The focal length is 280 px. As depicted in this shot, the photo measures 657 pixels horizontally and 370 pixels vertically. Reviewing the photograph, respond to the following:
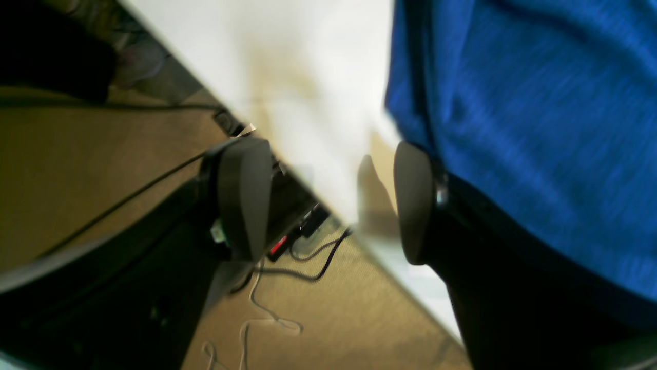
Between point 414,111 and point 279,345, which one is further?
point 279,345

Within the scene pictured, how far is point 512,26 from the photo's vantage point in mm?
133

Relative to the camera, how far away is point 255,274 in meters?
1.001

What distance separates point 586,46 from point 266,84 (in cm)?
15.8

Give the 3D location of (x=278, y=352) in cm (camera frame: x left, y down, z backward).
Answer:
(18.8, 62.3, -104.8)

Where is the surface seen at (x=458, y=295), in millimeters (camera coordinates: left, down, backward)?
(-35, 30, -76)

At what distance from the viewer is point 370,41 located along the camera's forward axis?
0.479 feet

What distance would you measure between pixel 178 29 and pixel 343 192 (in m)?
0.135

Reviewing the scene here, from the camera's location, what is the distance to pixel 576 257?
0.483ft

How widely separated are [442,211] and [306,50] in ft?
0.386

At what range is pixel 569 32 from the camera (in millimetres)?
129

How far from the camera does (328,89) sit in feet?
0.506

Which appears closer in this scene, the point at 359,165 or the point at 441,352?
the point at 359,165

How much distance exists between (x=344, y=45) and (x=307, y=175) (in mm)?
73

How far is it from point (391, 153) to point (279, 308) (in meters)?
0.994

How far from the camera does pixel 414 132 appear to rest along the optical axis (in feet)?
0.492

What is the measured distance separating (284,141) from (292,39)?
0.055 m

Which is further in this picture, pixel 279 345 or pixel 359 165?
pixel 279 345

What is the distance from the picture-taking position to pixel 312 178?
0.541 ft

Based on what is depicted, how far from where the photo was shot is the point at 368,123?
15.4 centimetres

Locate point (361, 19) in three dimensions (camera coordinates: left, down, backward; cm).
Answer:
(-1.6, -8.5, -14.5)
